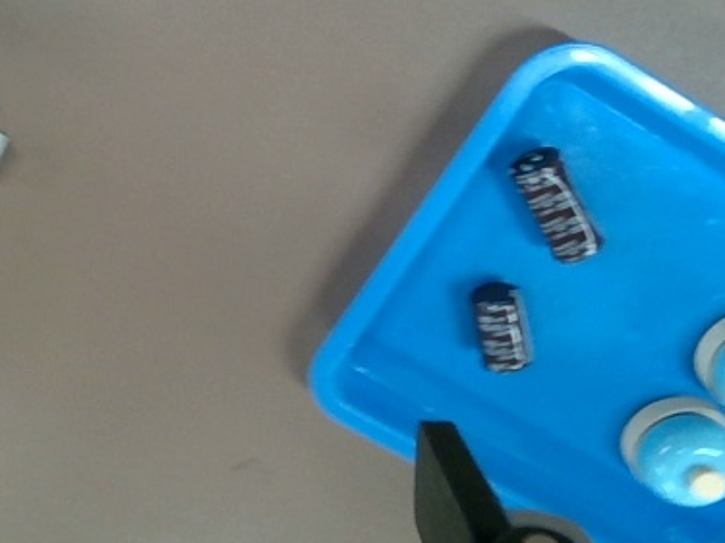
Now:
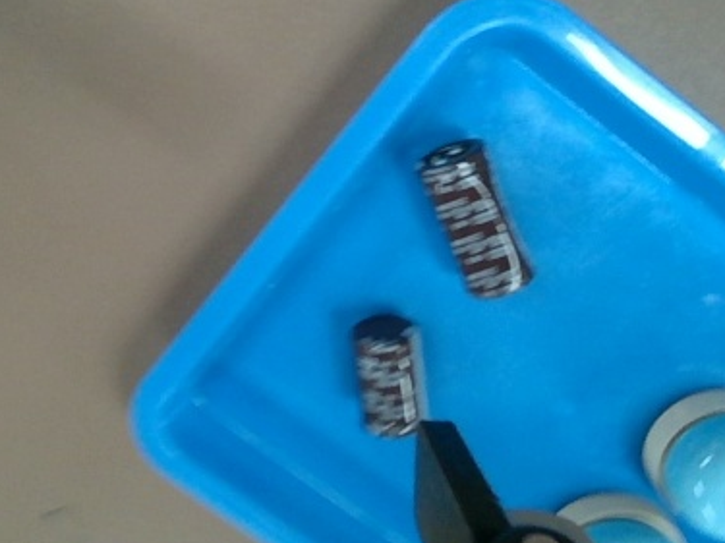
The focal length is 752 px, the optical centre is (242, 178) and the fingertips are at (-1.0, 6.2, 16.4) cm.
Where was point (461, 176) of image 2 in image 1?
[546, 178]
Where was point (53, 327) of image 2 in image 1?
[234, 324]
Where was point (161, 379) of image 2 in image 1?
[330, 352]
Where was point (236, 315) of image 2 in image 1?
[389, 297]
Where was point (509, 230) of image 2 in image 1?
[583, 212]
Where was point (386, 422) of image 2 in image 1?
[502, 362]
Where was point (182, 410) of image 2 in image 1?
[347, 374]
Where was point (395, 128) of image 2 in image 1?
[493, 148]
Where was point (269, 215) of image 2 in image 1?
[399, 219]
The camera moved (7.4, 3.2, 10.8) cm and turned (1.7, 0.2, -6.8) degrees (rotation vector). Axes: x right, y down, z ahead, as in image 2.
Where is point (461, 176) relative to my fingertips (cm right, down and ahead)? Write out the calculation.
Match in image 1: (546, 178)
Lens distortion: small
Corrected for the turn = (546, 178) rotated by (-1.7, -0.2, 6.8) degrees = (540, 236)
Disparity in x = 540 − 461 = 79 px
Pixels from centre = 540 − 242 = 298 px
Depth = (focal length × move right − pixels from centre × move ahead) / disparity = (752 × 7.4 − 298 × 10.8) / 79 = (5564.8 − 3218.4) / 79 = 2346.4 / 79 = 29.7 cm
Right of the camera = (x − centre x) × depth / focal length = (461 − 242) × 29.7 / 752 = 8.6 cm
Down from the camera = (y − centre y) × depth / focal length = (176 − 178) × 29.7 / 752 = -0.1 cm
Offset = (right, down, depth) − fingertips = (8.6, -0.1, 29.7) − (-1.0, 6.2, 16.4) = (9.6, -6.3, 13.3) cm
If I closed now, would that point be between the fingertips? no
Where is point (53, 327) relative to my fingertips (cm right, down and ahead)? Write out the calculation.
Match in image 1: (234, 324)
Lens distortion: small
Corrected for the turn = (234, 324) rotated by (-1.7, -0.2, 6.8) degrees = (213, 345)
Disparity in x = 213 − 53 = 160 px
Pixels from centre = 213 − 242 = -29 px
Depth = (focal length × move right − pixels from centre × move ahead) / disparity = (752 × 7.4 − (-29) × 10.8) / 160 = (5564.8 − (-313.2)) / 160 = 5878 / 160 = 36.7 cm
Right of the camera = (x − centre x) × depth / focal length = (53 − 242) × 36.7 / 752 = -9.2 cm
Down from the camera = (y − centre y) × depth / focal length = (327 − 178) × 36.7 / 752 = 7.3 cm
Offset = (right, down, depth) − fingertips = (-9.2, 7.3, 36.7) − (-1.0, 6.2, 16.4) = (-8.2, 1.1, 20.3) cm
If I closed now, would that point be between the fingertips? no
